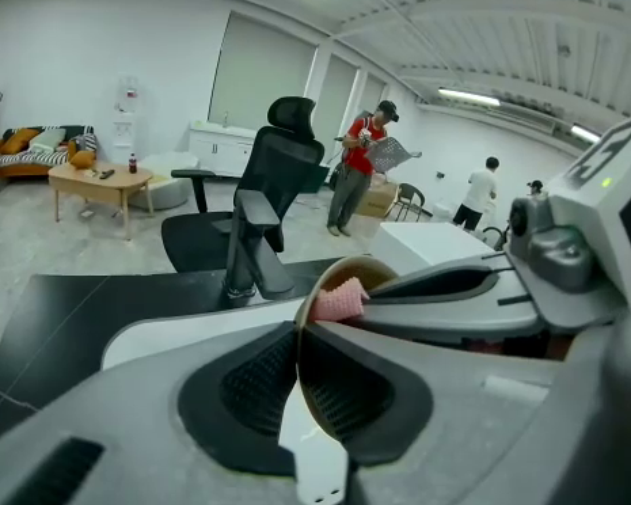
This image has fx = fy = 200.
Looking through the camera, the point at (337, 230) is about eight feet away.
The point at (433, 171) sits fifteen feet from the camera.
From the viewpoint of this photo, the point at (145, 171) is four feet away.
